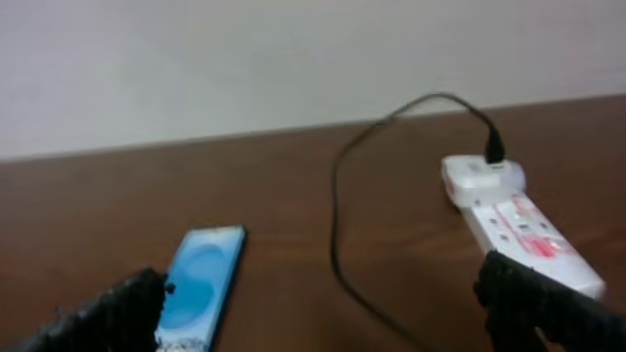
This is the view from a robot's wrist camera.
What's the distance to the charger at (335,225) from the camera position? (Unit: centimetres) Answer: 36.4
Which has the larger distance to the camera, the surface at (478,64) or the phone at (200,274)? Answer: surface at (478,64)
Is the surface at (209,19) more than 80 centimeters from where the picture was taken? Answer: No
Give me the depth of the socket at (518,220). (Unit: centimetres) Answer: 29.6
In terms of distance to the camera, which is greater: the surface at (179,145) or the surface at (148,295)? Answer: surface at (179,145)
